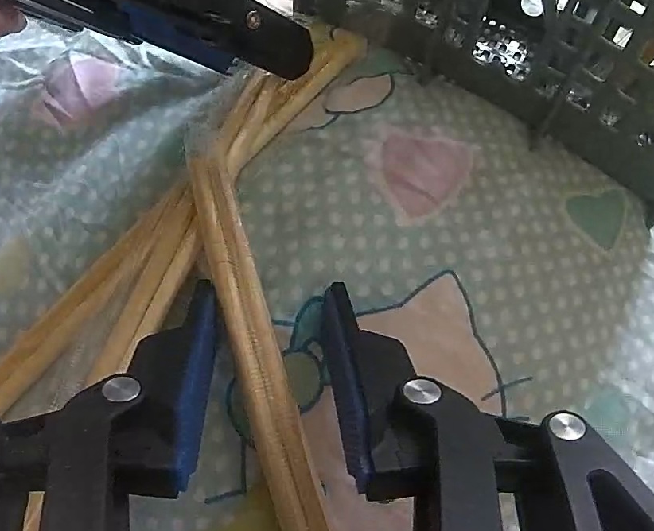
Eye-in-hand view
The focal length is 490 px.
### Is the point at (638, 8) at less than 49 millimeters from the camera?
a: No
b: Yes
a: No

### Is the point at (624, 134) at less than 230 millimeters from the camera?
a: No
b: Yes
b: Yes

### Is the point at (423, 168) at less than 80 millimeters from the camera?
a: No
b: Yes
a: No

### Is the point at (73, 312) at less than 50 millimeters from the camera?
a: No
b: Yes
a: No

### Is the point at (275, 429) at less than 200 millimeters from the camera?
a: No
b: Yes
b: Yes

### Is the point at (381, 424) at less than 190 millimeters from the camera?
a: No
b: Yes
b: Yes

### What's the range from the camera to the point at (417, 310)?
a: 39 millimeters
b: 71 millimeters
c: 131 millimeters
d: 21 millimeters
c: 131 millimeters

